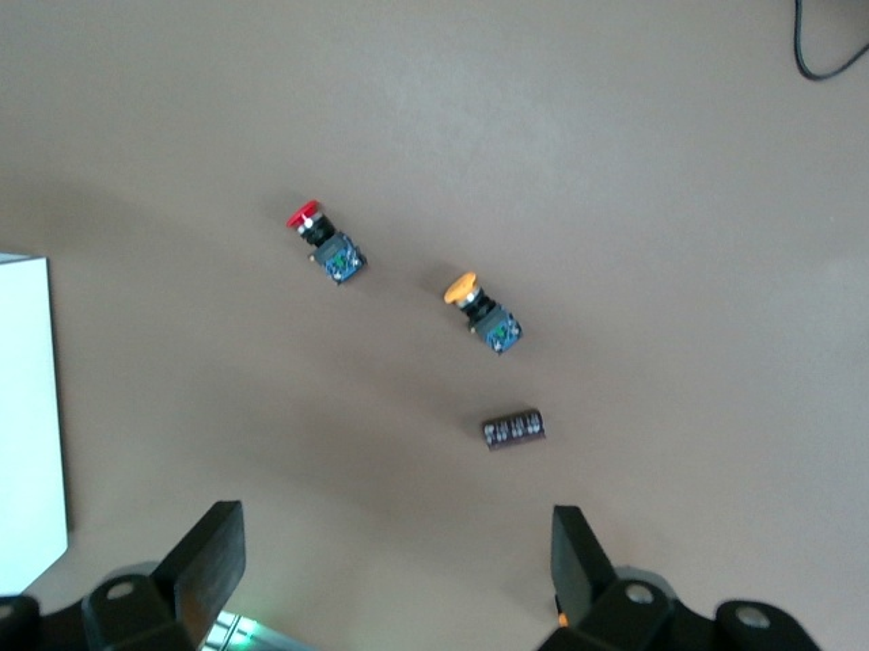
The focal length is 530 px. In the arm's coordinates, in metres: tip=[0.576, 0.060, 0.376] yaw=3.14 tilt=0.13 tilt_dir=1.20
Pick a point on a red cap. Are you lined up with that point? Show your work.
Red cap: pixel (312, 206)
Going straight down, the gripper lands at: (440, 298)
Offset right in the image: about -0.117 m
Offset up in the image: about 0.093 m
Image right, in the arm's axes = (cos(yaw), sin(yaw)) = (cos(3.14), sin(3.14)) = (-1.000, 0.002)
Image up, in the arm's axes = (-sin(yaw), cos(yaw)) = (-0.002, -1.000)
Move = offset right * image right + offset up * image up = -0.117 * (-1.000, 0.002) + 0.093 * (-0.002, -1.000) = (0.117, -0.093) m
New position = tip + move = (0.576, 0.060) + (0.117, -0.093) = (0.693, -0.033) m
Distance to move = sqrt(0.117^2 + (-0.093)^2) = 0.149 m
Lined up (within 0.02 m)? 0.149 >= 0.02, so no
